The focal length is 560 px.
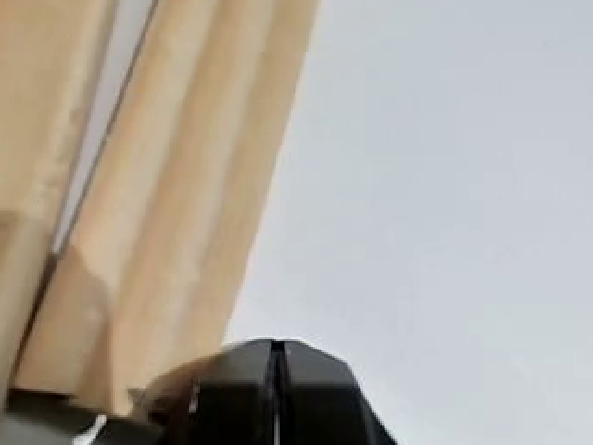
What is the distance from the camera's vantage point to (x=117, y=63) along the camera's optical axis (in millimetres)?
116

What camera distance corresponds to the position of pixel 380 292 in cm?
11.6

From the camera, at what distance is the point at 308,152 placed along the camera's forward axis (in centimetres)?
12.3

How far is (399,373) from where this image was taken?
10.9 centimetres

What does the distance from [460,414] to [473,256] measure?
0.035 metres

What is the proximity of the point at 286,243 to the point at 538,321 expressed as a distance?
0.059 metres

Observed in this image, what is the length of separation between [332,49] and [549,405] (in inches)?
3.57

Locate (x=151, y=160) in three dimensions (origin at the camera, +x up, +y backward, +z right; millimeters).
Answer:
(11, -103, -26)

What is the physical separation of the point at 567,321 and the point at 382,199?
50mm

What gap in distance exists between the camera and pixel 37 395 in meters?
0.084

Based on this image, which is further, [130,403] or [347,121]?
[347,121]

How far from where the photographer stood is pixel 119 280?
0.306 ft

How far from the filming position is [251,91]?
12.1 cm

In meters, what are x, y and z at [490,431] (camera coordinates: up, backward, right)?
(-0.042, -0.109, 0.039)

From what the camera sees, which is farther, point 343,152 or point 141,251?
point 343,152

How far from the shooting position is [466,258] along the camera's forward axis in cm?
12.5

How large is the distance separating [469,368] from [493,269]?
0.024 m

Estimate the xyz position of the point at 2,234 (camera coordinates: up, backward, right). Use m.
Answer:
(-0.002, -0.086, -0.045)

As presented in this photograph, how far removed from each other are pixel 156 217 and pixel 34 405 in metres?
0.037

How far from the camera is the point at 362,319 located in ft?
0.368
